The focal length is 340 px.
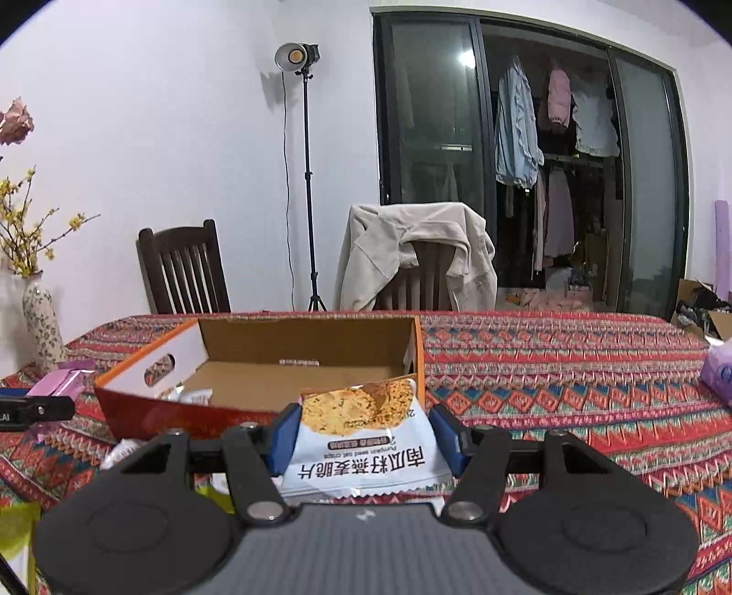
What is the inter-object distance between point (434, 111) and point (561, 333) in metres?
1.810

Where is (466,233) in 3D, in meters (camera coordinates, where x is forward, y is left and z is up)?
(1.121, -0.346, 0.339)

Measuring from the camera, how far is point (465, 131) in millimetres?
1766

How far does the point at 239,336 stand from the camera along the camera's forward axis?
474mm

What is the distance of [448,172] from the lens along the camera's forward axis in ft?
6.217

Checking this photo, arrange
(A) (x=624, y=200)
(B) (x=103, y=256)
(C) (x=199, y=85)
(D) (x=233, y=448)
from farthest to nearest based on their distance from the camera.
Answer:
(A) (x=624, y=200) → (C) (x=199, y=85) → (B) (x=103, y=256) → (D) (x=233, y=448)

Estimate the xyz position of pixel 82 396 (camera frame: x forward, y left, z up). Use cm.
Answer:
(37.1, 43.0, -9.9)

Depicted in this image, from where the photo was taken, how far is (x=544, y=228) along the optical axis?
279.8 cm

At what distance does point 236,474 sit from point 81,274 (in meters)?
0.882

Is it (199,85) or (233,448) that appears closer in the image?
(233,448)

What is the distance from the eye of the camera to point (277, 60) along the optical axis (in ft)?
4.411

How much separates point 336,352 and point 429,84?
2.010 metres

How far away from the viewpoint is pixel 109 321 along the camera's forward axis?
716 mm

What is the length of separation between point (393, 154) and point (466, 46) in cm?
94.1

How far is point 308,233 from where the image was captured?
5.984 feet

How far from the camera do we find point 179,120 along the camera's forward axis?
898mm

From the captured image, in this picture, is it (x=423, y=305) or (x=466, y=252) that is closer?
(x=466, y=252)

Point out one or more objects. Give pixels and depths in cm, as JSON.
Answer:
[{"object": "white oat-crisp packet", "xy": [362, 440], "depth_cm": 11.6}, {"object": "box", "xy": [192, 417], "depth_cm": 24.9}]
